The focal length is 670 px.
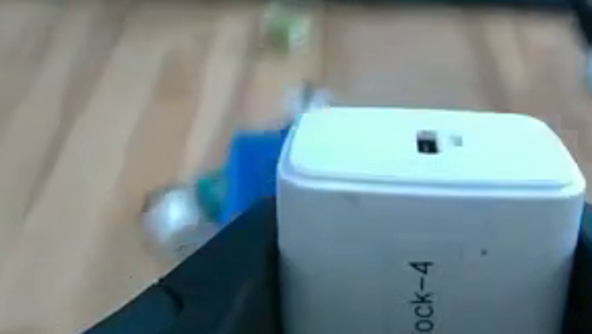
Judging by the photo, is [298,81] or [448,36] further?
[448,36]

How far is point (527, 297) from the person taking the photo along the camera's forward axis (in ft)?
0.29

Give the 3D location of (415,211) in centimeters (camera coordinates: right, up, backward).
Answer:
(1.5, -0.6, -8.5)

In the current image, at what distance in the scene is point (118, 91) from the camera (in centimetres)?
55.7

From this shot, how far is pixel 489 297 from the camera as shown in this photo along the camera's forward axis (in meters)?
0.09

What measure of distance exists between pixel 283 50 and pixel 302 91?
0.07 meters

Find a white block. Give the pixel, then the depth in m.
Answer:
(430, 275), 0.089 m

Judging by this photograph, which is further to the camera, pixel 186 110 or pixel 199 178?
pixel 186 110

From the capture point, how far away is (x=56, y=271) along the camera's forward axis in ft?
1.36

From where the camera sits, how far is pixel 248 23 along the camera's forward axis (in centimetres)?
64.7

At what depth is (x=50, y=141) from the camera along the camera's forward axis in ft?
1.66

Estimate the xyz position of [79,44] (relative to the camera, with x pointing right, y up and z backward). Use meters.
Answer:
(-0.190, 0.109, -0.608)

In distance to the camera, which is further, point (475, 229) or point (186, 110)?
point (186, 110)

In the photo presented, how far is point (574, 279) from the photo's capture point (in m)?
0.09

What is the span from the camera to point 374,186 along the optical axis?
0.278ft

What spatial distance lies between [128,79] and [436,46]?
27.9cm

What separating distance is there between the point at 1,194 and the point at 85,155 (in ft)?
0.20

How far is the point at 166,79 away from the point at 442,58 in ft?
0.81
